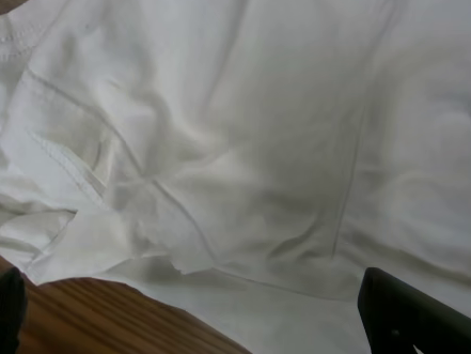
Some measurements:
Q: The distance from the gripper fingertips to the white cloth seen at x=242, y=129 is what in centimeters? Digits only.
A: 9.9
